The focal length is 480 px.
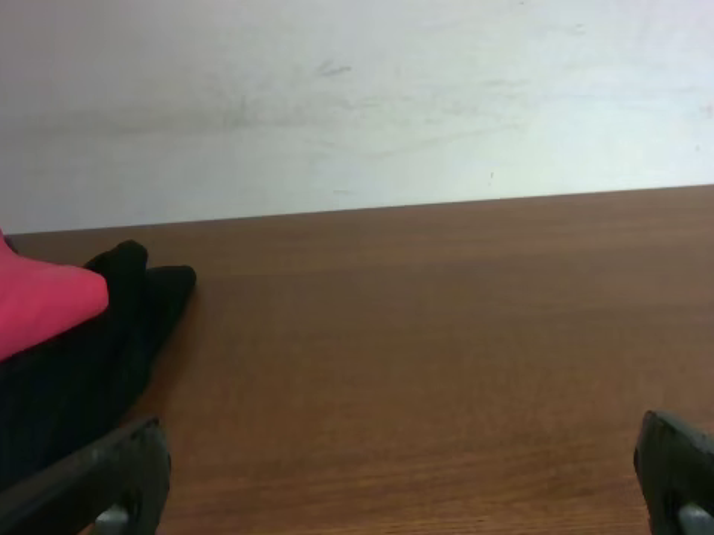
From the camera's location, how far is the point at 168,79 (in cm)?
56.8

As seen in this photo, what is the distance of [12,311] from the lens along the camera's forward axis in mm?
314

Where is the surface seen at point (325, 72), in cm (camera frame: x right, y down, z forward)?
(-3.5, -22.2, 55.4)

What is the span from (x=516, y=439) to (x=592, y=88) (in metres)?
0.445

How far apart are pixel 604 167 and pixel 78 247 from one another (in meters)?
0.658

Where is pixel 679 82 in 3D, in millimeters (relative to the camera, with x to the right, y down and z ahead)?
(383, -221, 534)

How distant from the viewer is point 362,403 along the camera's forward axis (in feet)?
1.094

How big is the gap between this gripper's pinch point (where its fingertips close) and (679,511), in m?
0.050

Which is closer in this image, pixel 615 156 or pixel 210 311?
pixel 210 311

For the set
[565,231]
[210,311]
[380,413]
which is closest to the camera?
[380,413]

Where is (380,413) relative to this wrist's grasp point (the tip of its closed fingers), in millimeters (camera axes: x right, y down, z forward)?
(7, 64, 228)

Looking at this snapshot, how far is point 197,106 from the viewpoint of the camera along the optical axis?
0.581m

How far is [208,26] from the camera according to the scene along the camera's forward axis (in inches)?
21.19

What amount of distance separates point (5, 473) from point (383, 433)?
0.674ft

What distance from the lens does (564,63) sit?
532 millimetres

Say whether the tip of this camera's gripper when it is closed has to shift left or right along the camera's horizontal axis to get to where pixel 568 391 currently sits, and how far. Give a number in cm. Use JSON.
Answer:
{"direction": "right", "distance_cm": 13.7}

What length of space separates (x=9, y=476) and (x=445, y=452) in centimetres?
23.7

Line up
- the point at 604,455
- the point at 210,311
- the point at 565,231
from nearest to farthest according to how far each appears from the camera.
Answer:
the point at 604,455, the point at 210,311, the point at 565,231

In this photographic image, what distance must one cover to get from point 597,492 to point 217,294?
1.192 feet

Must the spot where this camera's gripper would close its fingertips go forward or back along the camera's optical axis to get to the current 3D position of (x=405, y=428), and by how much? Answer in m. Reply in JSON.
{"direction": "forward", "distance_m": 0.215}

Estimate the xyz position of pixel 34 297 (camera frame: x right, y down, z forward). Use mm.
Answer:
(-204, 20, 328)

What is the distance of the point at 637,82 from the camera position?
1.762 feet

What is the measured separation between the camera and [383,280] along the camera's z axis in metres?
0.474

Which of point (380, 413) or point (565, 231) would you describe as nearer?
point (380, 413)

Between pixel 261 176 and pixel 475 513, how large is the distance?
47.7 cm

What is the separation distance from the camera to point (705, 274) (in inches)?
16.50

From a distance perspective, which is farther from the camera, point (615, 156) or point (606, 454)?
point (615, 156)
